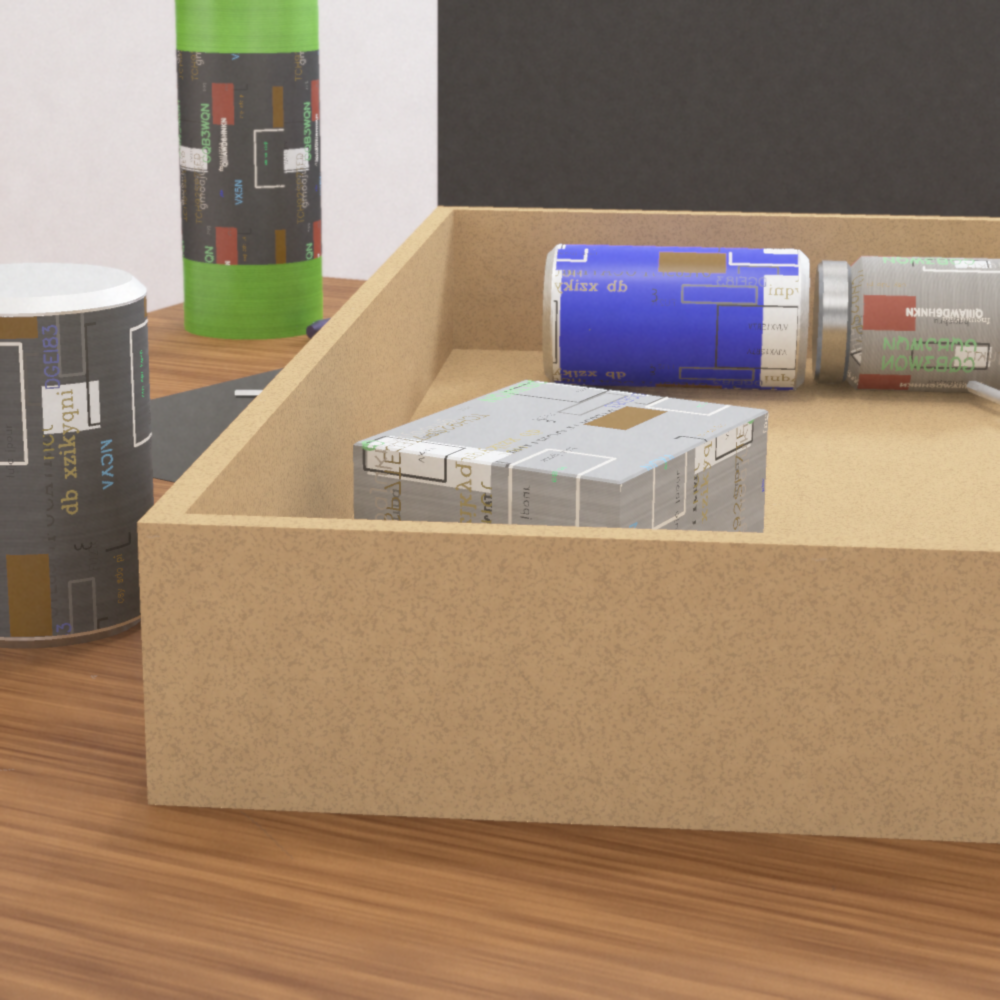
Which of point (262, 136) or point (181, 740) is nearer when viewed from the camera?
point (181, 740)

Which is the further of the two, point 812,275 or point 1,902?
point 812,275

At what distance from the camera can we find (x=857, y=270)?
3.321 feet

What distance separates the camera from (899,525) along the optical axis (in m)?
0.81

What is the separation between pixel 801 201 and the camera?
1477mm

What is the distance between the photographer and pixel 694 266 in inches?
39.62

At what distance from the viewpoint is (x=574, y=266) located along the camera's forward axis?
1.01 meters

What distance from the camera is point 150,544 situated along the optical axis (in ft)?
1.77

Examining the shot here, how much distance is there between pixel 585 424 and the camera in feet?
2.39

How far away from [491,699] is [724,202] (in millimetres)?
1003

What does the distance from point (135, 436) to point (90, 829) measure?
16.9 cm

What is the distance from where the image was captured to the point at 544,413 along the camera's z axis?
29.26 inches

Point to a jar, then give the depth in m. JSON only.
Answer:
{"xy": [907, 323], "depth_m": 0.997}

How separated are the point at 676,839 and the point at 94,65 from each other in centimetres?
363.3

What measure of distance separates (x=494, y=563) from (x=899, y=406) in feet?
1.66

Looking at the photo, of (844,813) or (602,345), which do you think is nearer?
(844,813)

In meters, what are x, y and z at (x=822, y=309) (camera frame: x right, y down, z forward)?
(0.148, -0.088, 1.004)

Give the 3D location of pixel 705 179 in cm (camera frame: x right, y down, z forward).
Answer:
(14.2, -22.1, 150.1)
